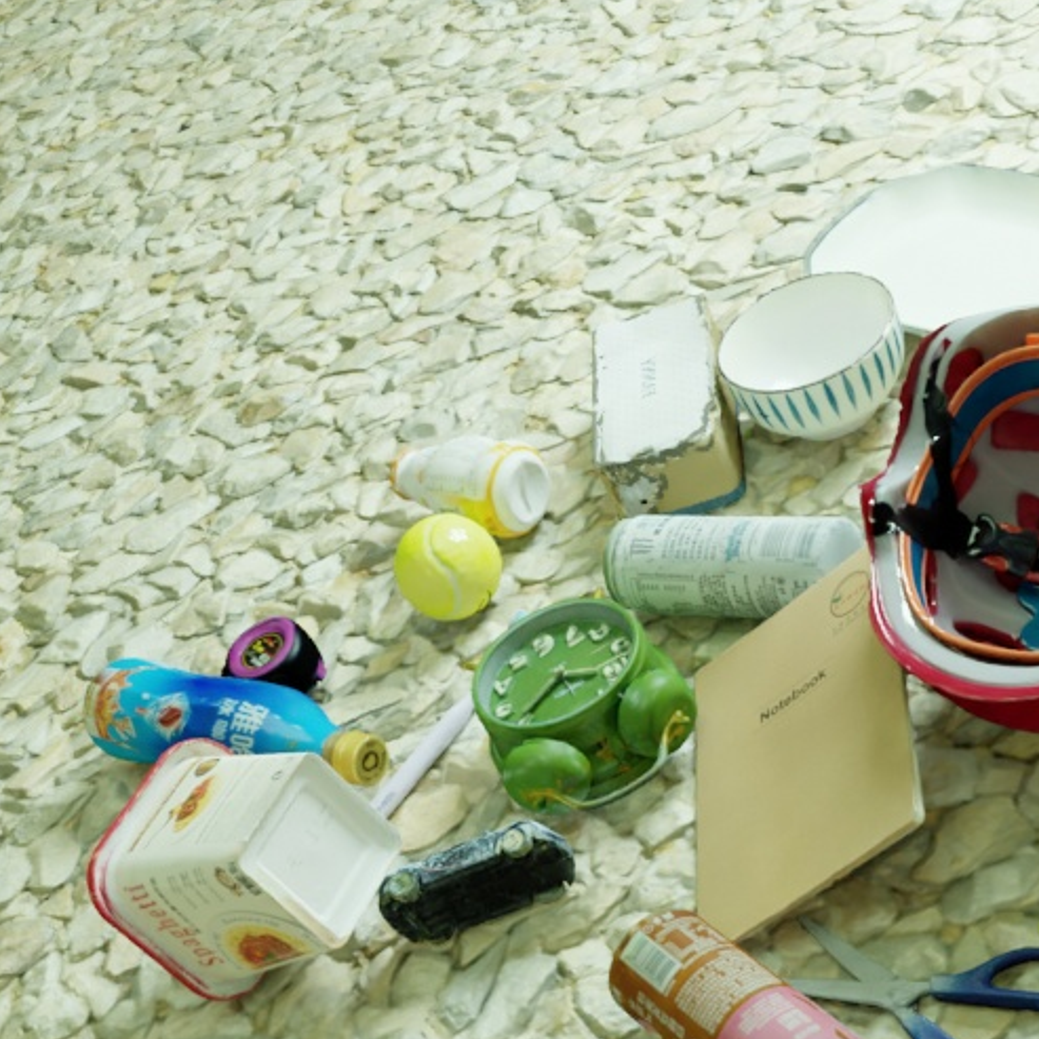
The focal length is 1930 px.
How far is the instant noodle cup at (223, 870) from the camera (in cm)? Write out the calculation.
Edge pixels: (324, 759), (155, 962)
Real size ~ 13.7 cm
Apparent size = sqrt((324 - 155)**2 + (962 - 759)**2) = 264 px
Distance = focal length * real size / apparent size = 1930 * 13.7 / 264 = 100.2 cm
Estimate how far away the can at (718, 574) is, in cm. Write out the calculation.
Edge pixels: (605, 550), (863, 550)
Real size ~ 14.8 cm
Apparent size = 863 - 605 = 258 px
Distance = focal length * real size / apparent size = 1930 * 14.8 / 258 = 110.7 cm
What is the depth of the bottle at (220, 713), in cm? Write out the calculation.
Edge pixels: (89, 701), (389, 757)
Real size ~ 18.0 cm
Apparent size = sqrt((389 - 89)**2 + (757 - 701)**2) = 305 px
Distance = focal length * real size / apparent size = 1930 * 18.0 / 305 = 113.9 cm
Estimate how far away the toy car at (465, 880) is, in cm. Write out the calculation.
Edge pixels: (383, 918), (567, 843)
Real size ~ 10.4 cm
Apparent size = sqrt((567 - 383)**2 + (918 - 843)**2) = 199 px
Distance = focal length * real size / apparent size = 1930 * 10.4 / 199 = 100.9 cm
